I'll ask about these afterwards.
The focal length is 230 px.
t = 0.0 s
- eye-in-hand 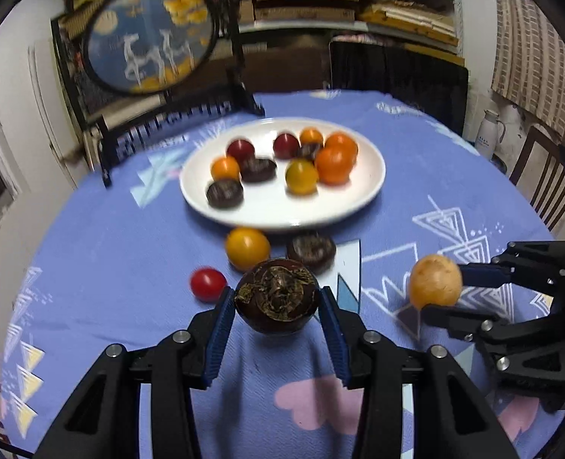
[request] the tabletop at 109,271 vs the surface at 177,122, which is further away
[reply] the surface at 177,122
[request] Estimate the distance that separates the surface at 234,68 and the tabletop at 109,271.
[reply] 0.501 m
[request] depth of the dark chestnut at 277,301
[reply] 0.104 m
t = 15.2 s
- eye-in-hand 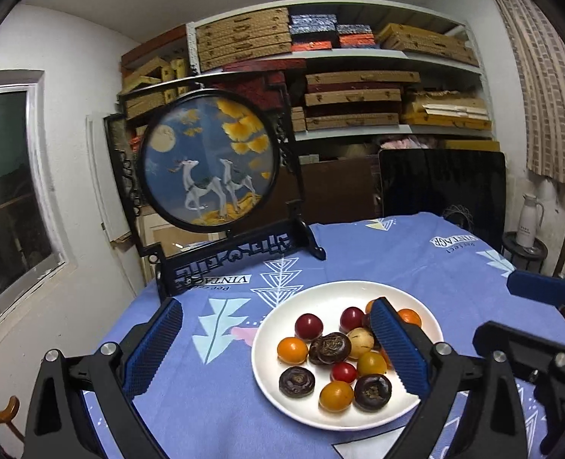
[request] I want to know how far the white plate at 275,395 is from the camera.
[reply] 0.208 m
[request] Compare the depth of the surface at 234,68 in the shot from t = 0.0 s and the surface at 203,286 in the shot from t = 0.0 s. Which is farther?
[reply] the surface at 234,68 in the shot from t = 0.0 s
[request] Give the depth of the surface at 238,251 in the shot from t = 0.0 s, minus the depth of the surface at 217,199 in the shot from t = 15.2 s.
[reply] -0.287 m
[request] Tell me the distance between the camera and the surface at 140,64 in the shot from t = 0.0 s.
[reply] 0.319 m
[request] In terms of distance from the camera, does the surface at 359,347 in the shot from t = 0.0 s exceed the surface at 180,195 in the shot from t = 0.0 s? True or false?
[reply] false
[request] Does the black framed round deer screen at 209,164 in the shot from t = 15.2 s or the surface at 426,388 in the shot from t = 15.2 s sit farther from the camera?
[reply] the black framed round deer screen at 209,164 in the shot from t = 15.2 s
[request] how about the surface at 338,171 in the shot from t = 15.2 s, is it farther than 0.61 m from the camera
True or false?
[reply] true
